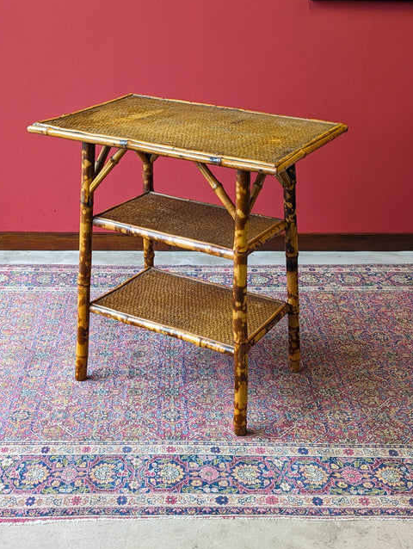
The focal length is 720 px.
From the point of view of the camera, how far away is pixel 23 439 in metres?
2.31

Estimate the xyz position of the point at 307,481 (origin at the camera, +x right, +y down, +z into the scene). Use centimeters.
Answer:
(30, 61, 218)

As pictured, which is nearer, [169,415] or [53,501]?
[53,501]

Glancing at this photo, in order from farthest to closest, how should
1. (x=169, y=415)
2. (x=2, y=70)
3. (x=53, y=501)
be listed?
1. (x=2, y=70)
2. (x=169, y=415)
3. (x=53, y=501)

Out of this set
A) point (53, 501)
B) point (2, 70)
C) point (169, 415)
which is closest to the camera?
point (53, 501)

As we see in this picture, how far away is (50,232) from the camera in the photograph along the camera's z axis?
3.61m

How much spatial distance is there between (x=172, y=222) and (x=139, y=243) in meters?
1.26

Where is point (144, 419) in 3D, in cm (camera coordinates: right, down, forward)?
(-21, 48, 243)

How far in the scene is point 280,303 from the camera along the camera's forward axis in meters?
2.60

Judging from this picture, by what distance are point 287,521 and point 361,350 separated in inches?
38.3

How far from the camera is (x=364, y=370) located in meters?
2.72

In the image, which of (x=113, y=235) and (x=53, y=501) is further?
(x=113, y=235)

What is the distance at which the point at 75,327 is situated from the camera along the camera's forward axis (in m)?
2.95

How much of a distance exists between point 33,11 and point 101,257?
3.92ft

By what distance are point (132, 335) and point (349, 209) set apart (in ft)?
4.50

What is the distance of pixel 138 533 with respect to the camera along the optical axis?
1977 mm

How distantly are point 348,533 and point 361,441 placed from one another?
0.40 m

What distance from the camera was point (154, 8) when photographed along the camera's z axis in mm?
3250

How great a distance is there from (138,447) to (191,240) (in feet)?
2.20

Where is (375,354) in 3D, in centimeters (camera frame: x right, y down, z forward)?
(65, 31, 282)

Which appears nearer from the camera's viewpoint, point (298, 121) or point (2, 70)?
point (298, 121)

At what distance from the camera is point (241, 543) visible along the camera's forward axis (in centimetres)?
196

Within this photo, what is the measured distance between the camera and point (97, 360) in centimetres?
274
